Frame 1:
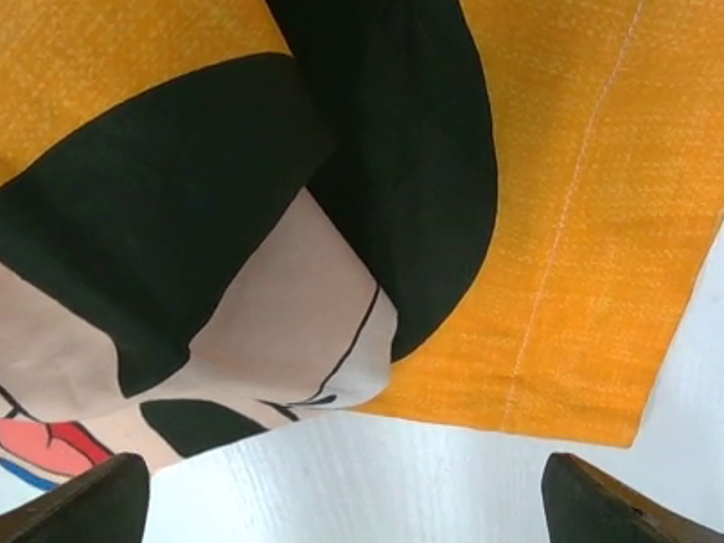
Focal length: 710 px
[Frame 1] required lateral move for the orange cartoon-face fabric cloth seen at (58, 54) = left
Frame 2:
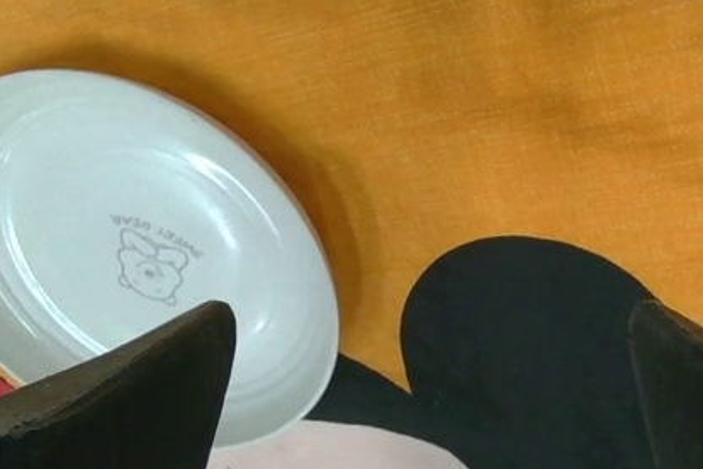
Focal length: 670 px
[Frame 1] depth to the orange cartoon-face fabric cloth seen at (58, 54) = 0.133 m
